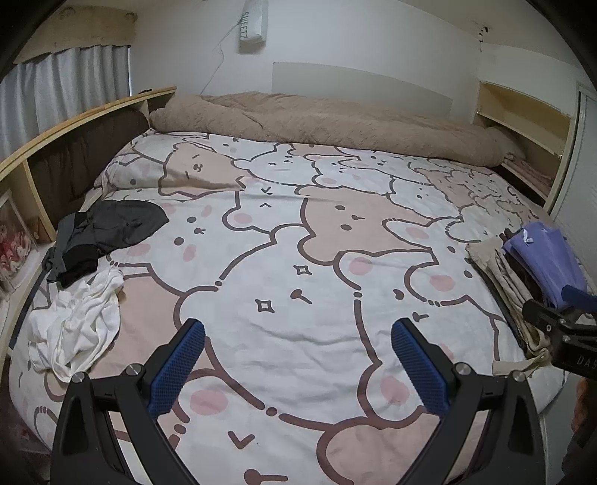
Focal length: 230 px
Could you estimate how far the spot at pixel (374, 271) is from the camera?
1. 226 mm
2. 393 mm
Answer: 2.
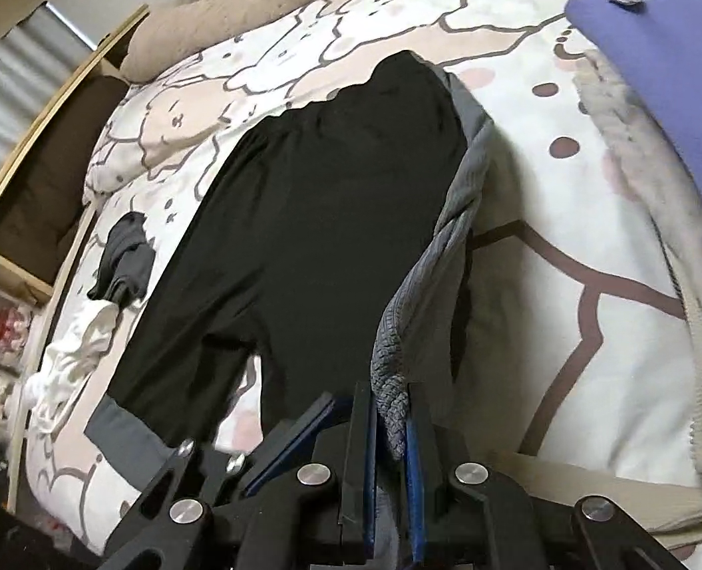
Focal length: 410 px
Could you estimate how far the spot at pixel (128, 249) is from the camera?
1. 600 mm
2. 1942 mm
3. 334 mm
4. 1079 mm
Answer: 1.
